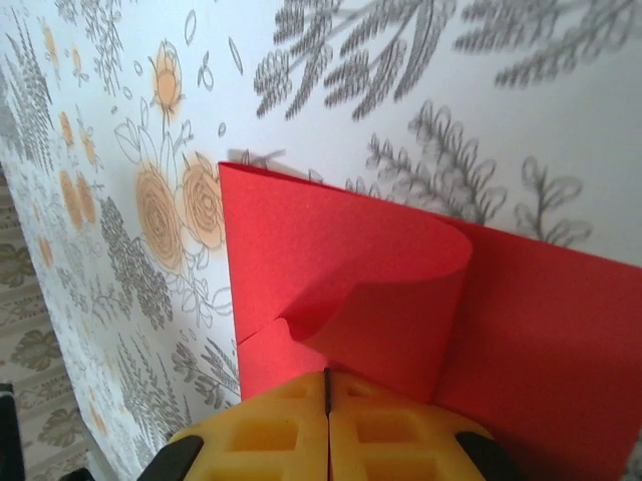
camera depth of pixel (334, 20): 6.7 centimeters
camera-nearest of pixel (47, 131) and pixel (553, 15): pixel (553, 15)
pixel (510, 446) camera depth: 6.5 centimeters
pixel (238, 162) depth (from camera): 10.0 centimeters
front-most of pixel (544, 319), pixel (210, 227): pixel (544, 319)
